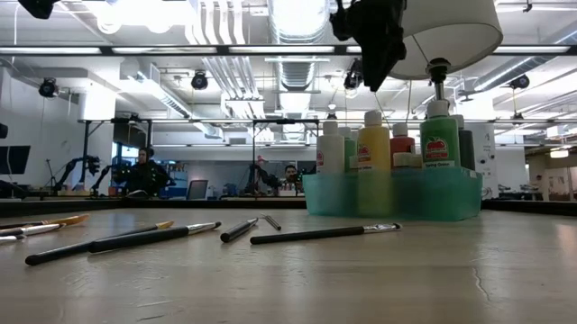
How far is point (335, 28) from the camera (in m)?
0.48
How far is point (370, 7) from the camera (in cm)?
38.7
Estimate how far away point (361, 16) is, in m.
0.39
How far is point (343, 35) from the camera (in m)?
0.51
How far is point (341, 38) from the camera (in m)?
0.52
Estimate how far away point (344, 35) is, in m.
0.51
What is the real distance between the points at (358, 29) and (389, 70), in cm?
8.6
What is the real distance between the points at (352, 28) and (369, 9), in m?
0.04
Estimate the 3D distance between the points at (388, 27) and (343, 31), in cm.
10.5
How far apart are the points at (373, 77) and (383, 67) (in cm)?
6.1
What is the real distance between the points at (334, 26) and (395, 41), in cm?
11.6
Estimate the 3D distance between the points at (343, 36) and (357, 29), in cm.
2.7
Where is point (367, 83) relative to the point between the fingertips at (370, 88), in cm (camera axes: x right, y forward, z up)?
-1.1, -2.3, 0.3
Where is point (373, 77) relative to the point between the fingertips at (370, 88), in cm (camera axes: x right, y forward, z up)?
-0.3, -3.0, 0.9
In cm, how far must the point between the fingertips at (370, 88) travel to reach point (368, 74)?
3.3
